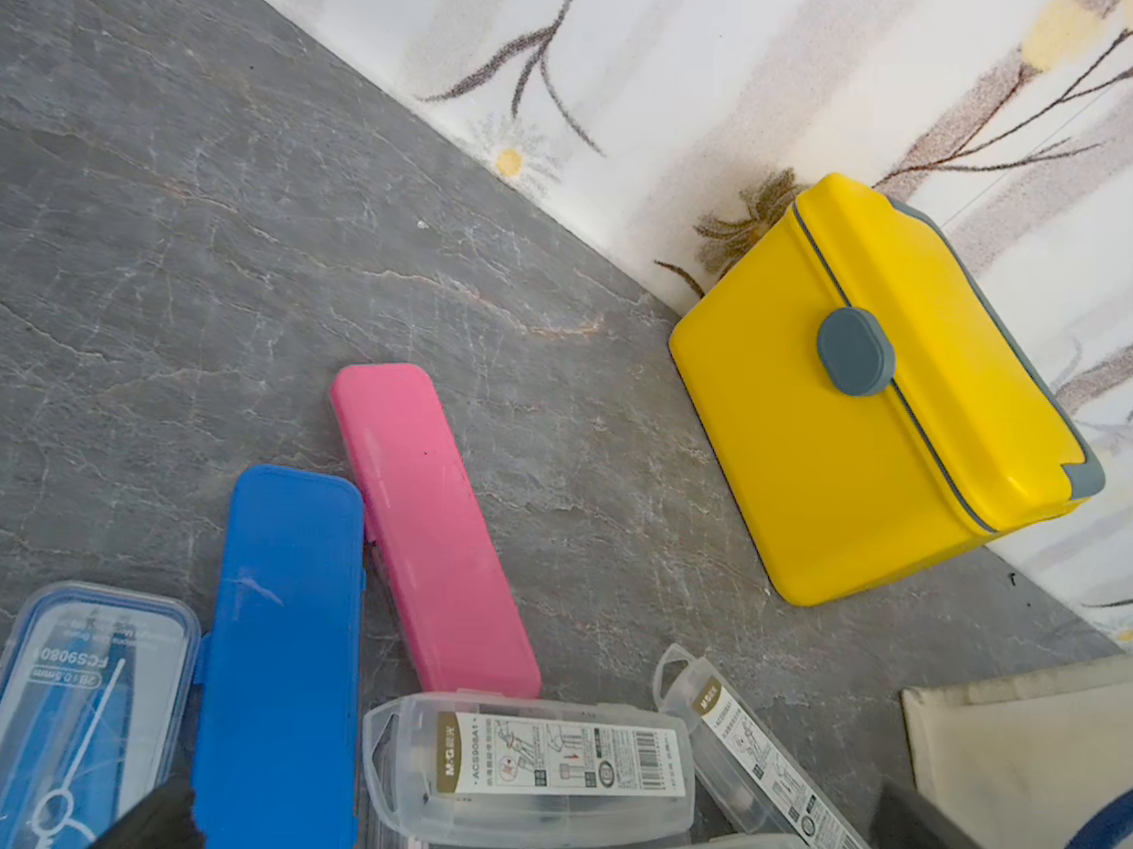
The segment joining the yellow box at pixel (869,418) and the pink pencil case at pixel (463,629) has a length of 0.242 m.
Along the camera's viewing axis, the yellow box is 0.362 m out.
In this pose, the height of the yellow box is 0.149 m.
